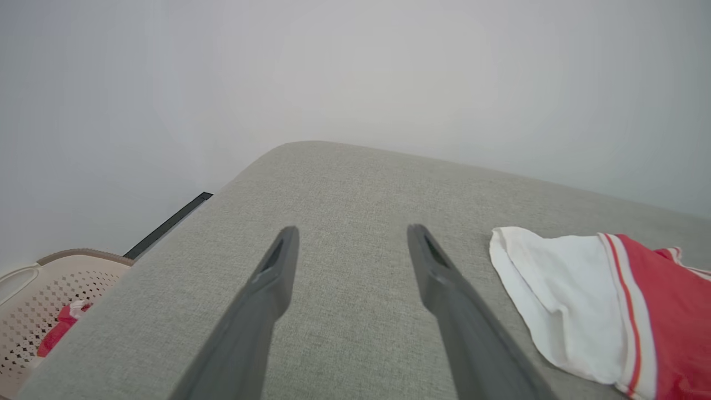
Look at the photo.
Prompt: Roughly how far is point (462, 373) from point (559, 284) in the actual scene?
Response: 23.8 centimetres.

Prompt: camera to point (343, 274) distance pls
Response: 23.8 centimetres.

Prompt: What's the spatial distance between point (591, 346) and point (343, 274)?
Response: 19.5 centimetres.

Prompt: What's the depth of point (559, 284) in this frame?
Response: 23.5 centimetres.

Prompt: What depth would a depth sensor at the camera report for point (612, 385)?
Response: 17.4 centimetres.

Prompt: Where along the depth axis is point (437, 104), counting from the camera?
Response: 56.3 centimetres.

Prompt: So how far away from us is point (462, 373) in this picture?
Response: 6.1 centimetres.

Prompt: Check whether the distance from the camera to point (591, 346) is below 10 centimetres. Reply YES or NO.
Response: NO.

